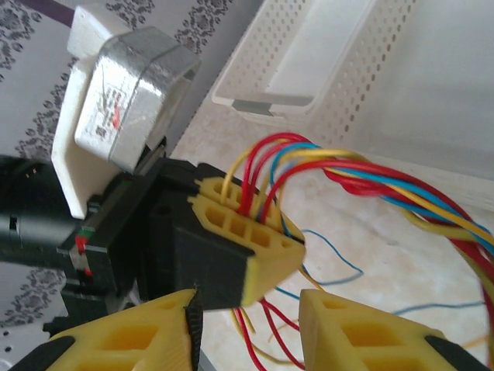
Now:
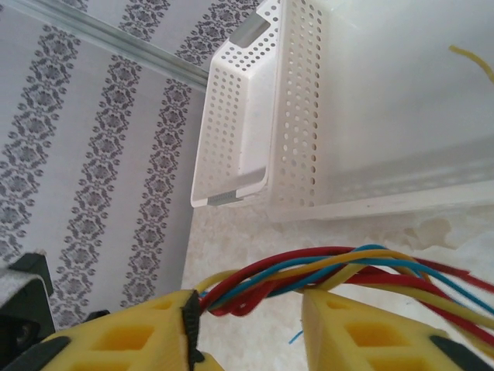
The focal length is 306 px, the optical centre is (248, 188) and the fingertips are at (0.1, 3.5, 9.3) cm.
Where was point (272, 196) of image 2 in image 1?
[309, 125]
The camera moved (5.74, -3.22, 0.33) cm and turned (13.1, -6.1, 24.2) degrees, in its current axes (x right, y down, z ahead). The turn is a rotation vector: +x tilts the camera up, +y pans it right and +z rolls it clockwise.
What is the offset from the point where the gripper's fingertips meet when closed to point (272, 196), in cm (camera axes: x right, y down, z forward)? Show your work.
Match in image 1: (309, 125)
Lens distortion: small
With the camera's turn undone = (309, 125) rotated by (-13.1, 6.1, -24.2) degrees = (324, 167)
Parallax in x = 324 - 272 = 52 px
Pixels from centre = 324 - 248 = 76 px
Depth = (focal length * move right - pixels from centre * move ahead) / parallax = (306 * 5.74 - 76 * 0.33) / 52 = (1756.44 - 25.08) / 52 = 1731.36 / 52 = 33.3 cm
Right of the camera = (x - centre x) * depth / focal length = (272 - 248) * 33.3 / 306 = 2.6 cm
Down from the camera = (y - centre y) * depth / focal length = (196 - 188) * 33.3 / 306 = 0.9 cm
From the fingertips = (right, down, depth) - fingertips = (2.6, 0.9, 33.3) - (0.1, 3.5, 9.3) = (2.5, -2.6, 24.0) cm
Between the fingers? no
